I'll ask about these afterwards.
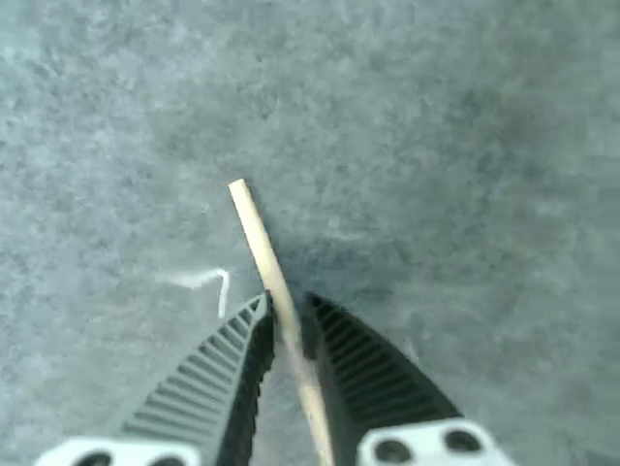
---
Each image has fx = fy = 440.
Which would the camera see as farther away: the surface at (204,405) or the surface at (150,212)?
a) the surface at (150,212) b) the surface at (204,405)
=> a) the surface at (150,212)
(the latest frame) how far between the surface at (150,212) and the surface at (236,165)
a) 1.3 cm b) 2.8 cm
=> b) 2.8 cm
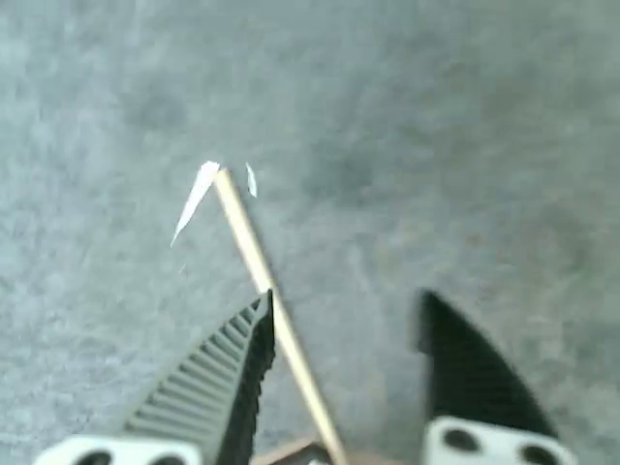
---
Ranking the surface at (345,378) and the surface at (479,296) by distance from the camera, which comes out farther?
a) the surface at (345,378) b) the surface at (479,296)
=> a) the surface at (345,378)
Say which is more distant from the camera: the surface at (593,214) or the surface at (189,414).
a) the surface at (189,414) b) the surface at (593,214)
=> b) the surface at (593,214)
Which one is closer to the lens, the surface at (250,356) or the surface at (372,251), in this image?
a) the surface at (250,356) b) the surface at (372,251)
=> a) the surface at (250,356)
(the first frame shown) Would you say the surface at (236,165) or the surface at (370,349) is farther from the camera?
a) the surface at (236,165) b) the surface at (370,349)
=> a) the surface at (236,165)
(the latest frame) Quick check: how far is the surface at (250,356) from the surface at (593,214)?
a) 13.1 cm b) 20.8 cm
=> a) 13.1 cm
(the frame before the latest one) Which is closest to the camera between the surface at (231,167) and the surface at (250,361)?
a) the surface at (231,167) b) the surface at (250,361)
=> b) the surface at (250,361)
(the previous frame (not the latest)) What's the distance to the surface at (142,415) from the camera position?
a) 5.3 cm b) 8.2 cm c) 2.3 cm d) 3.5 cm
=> b) 8.2 cm
